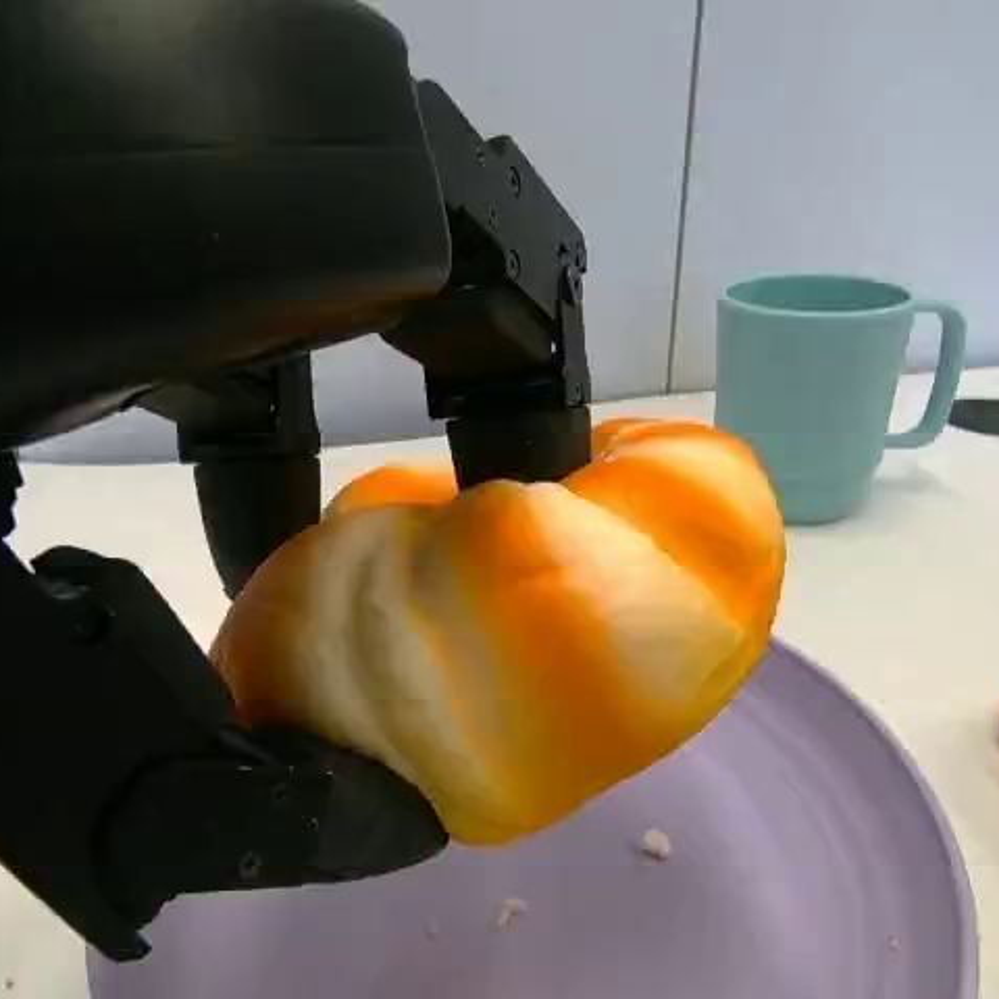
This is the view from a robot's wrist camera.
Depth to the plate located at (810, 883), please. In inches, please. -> 7.7 in
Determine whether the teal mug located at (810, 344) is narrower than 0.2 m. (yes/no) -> Yes
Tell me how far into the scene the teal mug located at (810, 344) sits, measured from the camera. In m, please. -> 0.315 m
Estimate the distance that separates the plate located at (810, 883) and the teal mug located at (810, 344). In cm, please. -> 20.1 cm
